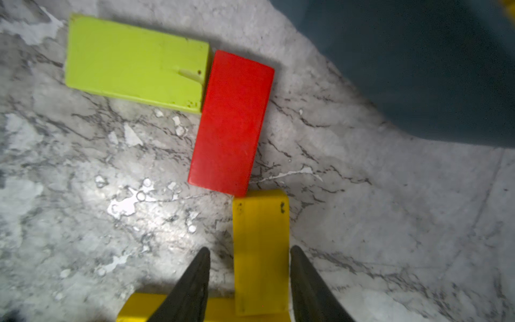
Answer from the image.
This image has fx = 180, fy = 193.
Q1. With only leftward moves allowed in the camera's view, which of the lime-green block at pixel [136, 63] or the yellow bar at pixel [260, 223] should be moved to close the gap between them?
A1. the yellow bar

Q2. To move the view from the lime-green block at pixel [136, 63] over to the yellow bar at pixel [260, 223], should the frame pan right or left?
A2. right

